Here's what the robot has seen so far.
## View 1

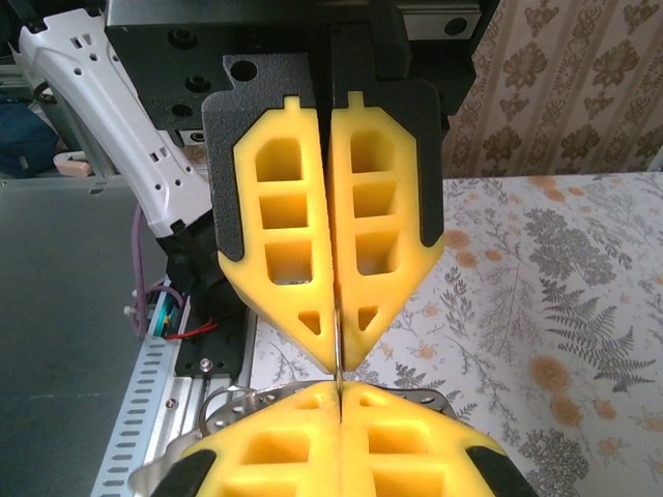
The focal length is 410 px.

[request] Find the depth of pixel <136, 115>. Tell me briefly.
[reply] Around 35.7 centimeters.
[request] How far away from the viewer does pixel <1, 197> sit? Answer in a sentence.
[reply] That's 67.0 centimeters.
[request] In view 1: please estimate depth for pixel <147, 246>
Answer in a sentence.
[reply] I'd estimate 58.5 centimeters.
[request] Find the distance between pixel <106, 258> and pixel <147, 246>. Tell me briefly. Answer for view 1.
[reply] Approximately 5.5 centimeters.
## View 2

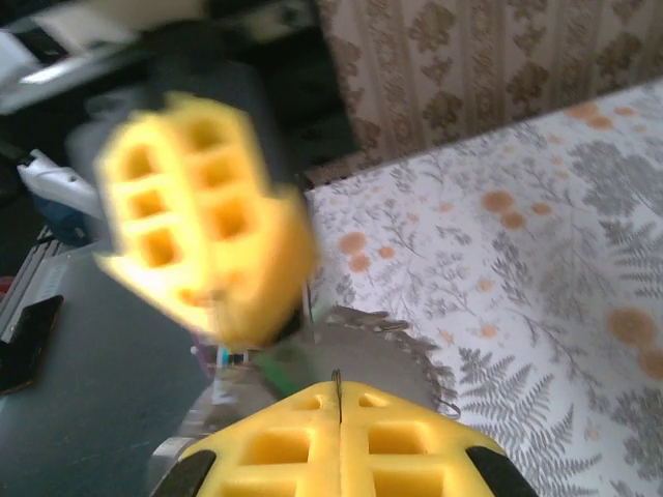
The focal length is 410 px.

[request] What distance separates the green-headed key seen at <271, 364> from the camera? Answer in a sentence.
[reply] Its depth is about 10.9 centimeters.
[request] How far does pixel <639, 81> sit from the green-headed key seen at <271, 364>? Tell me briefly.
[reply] Looks like 83.7 centimeters.
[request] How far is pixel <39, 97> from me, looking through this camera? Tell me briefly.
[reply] Looks like 11.6 centimeters.
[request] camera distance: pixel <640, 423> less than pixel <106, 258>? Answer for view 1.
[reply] Yes
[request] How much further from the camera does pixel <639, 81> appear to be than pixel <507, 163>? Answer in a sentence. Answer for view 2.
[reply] Pixel <639, 81> is farther by 9.6 centimeters.
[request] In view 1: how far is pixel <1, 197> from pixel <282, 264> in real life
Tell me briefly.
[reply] Around 79.4 centimeters.
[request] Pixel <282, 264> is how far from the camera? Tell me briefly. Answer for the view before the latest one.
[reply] About 10.0 centimeters.
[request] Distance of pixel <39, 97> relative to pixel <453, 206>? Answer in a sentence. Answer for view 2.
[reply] That's roughly 50.7 centimeters.
